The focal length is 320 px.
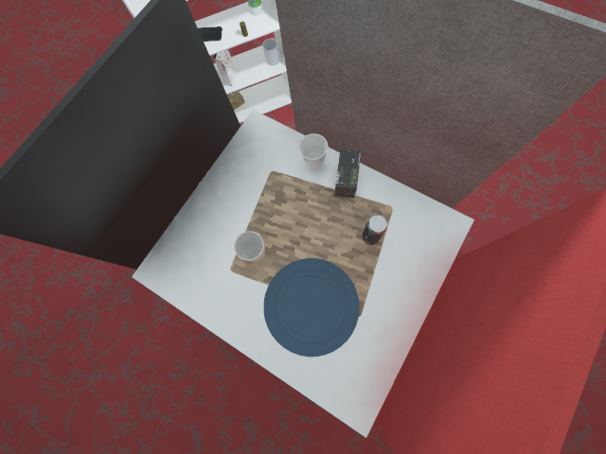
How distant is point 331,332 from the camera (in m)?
0.88

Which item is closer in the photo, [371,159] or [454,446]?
[454,446]

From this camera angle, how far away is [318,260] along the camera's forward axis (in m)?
0.93

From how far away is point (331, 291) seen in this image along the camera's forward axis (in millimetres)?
912

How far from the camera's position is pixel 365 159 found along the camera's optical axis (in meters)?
1.46

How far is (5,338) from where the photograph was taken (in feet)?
5.59

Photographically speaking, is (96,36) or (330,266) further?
(96,36)

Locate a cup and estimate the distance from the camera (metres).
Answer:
[249,246], 0.965 metres

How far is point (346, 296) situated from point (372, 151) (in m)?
0.72

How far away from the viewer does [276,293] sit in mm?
914

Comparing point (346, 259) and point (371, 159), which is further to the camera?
point (371, 159)

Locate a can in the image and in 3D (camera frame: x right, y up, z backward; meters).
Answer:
(374,229), at (0.183, -0.006, -0.821)

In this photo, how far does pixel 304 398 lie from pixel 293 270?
91.5 centimetres

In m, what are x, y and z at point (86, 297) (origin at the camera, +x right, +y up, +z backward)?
(-1.171, -0.382, -1.735)

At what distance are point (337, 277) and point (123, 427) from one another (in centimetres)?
141.5

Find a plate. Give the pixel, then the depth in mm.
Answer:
(311,307), 904 mm

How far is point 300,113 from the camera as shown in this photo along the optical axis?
1410mm

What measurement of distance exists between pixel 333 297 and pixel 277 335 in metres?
0.19

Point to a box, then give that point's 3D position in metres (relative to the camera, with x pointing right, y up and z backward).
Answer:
[347,173], at (0.131, 0.156, -0.935)

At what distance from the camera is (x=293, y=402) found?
60.04 inches

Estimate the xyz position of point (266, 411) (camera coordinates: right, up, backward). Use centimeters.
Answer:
(-17.3, -87.9, -152.2)
